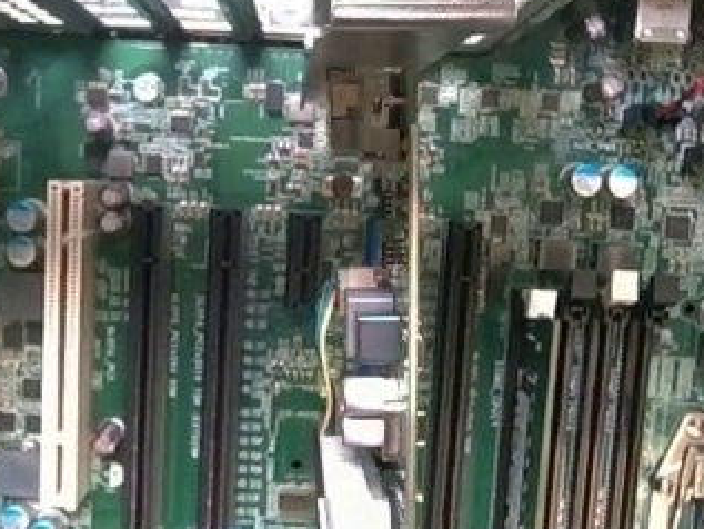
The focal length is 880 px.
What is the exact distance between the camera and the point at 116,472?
234 mm

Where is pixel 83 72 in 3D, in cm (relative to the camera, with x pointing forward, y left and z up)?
(22.5, 7.1, 5.0)

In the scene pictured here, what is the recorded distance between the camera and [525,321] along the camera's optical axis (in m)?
0.23

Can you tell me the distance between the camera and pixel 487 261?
23.5cm

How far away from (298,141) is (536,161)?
62 millimetres

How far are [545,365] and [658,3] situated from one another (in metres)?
0.09

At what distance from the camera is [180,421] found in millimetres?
235

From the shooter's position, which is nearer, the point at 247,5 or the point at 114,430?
the point at 247,5

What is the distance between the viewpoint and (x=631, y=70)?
23.1cm

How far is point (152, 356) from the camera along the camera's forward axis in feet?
0.74

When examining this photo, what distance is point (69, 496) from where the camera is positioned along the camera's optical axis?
0.22 m

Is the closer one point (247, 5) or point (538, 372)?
point (247, 5)

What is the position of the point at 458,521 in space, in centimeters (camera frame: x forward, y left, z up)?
(23.9, -2.9, -7.0)

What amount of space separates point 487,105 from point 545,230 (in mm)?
36

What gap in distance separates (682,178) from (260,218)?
0.364 ft

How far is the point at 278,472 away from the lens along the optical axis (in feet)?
0.78
